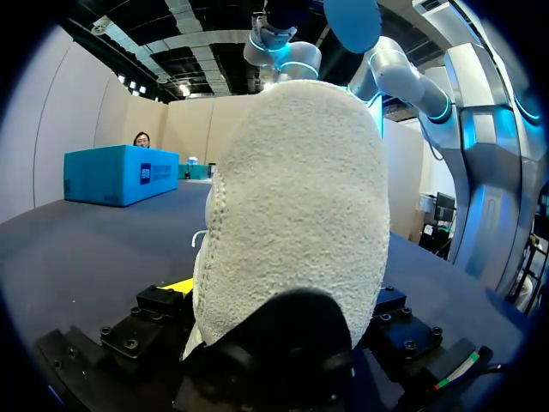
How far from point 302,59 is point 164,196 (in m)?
0.53

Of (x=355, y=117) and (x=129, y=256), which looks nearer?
(x=355, y=117)

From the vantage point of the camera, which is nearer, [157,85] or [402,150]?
[402,150]

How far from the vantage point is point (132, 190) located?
13.29 inches

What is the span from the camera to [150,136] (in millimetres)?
2058

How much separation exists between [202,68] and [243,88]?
4.849ft

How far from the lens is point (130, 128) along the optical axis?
1.68 metres

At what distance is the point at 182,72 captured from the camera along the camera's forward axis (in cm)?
358.4

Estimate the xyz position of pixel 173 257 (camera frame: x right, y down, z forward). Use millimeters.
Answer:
(-108, 52, 173)

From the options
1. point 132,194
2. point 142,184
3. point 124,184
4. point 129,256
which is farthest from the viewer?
point 142,184

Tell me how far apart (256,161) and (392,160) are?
2742 mm

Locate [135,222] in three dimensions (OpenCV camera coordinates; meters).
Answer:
(-0.233, 0.021, 0.243)

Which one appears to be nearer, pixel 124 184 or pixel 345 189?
pixel 345 189

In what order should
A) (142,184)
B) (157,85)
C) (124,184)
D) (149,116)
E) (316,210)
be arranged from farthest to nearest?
(157,85) > (149,116) > (142,184) > (124,184) > (316,210)

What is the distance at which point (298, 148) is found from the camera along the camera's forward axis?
5.4 cm

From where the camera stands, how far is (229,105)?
214.9 cm

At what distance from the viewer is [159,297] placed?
0.06m

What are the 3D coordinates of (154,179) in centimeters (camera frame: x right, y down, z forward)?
(-35.2, -9.1, 45.5)

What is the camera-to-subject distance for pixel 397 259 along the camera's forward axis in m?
0.23

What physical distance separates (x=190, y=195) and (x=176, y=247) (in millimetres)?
388

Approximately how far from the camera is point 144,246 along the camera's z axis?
17.9cm

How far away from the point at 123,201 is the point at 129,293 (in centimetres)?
31.4

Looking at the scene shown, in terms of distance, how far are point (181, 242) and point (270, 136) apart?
208 millimetres
